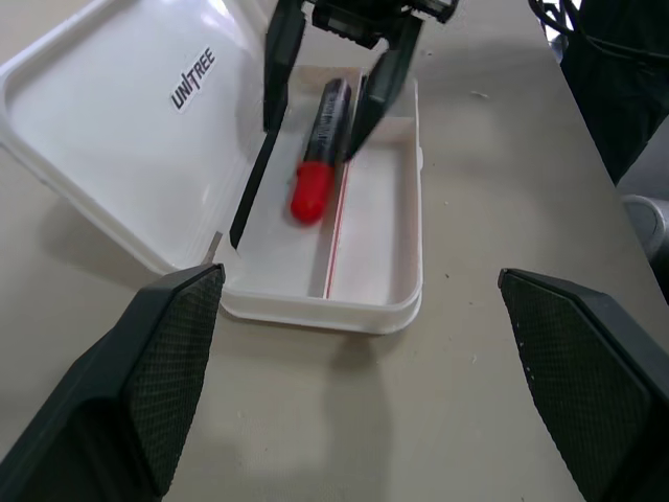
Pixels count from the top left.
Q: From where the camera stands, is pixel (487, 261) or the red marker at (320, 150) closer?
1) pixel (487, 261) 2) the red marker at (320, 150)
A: 1) pixel (487, 261)
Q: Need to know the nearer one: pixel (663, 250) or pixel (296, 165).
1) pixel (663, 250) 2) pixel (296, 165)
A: 2) pixel (296, 165)
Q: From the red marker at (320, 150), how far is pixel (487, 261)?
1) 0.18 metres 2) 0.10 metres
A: 2) 0.10 metres
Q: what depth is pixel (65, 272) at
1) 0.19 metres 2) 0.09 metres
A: 1) 0.19 metres
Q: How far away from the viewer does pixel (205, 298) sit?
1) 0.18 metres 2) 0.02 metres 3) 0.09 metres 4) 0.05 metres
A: 3) 0.09 metres
